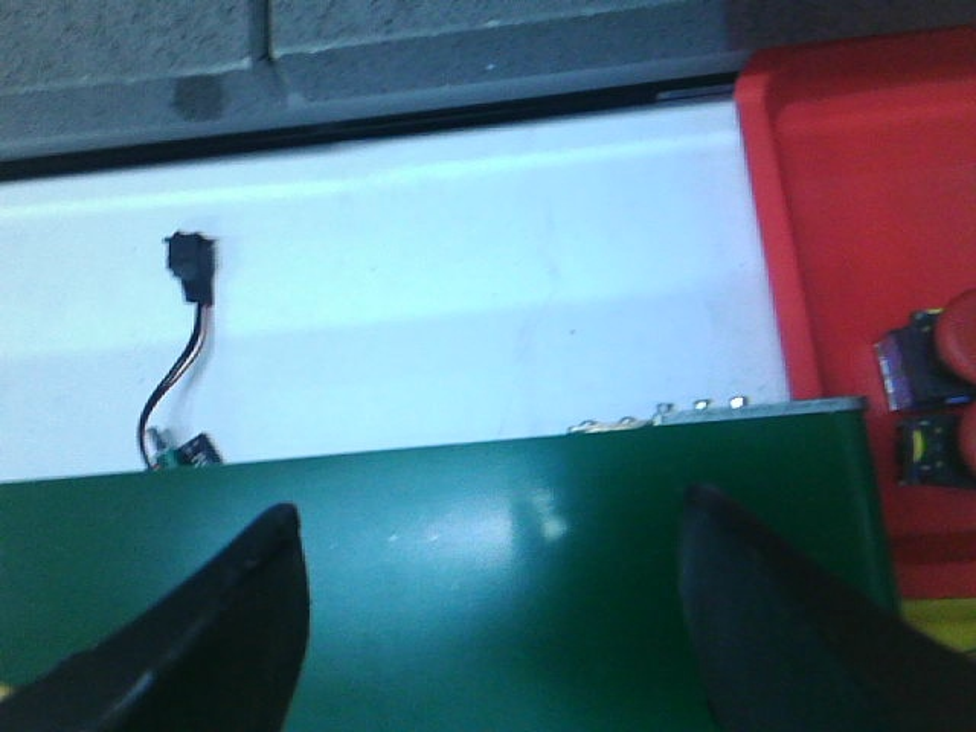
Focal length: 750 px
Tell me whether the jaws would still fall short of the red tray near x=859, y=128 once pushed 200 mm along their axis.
yes
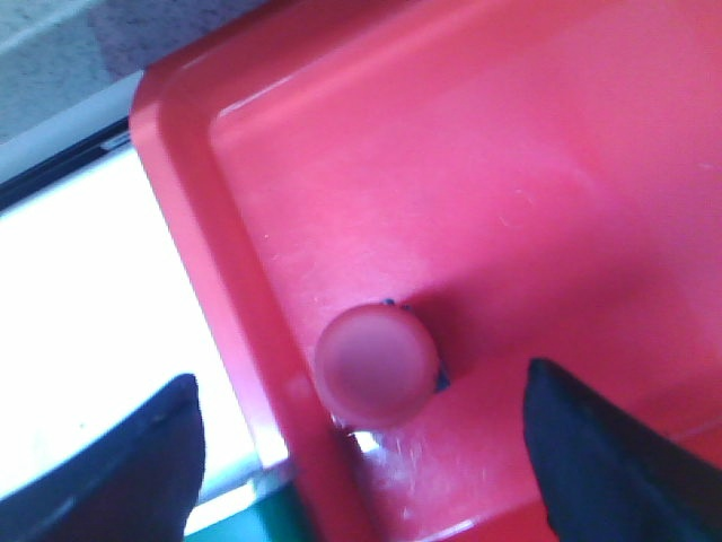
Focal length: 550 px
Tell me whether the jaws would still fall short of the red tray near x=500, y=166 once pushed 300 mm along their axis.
no
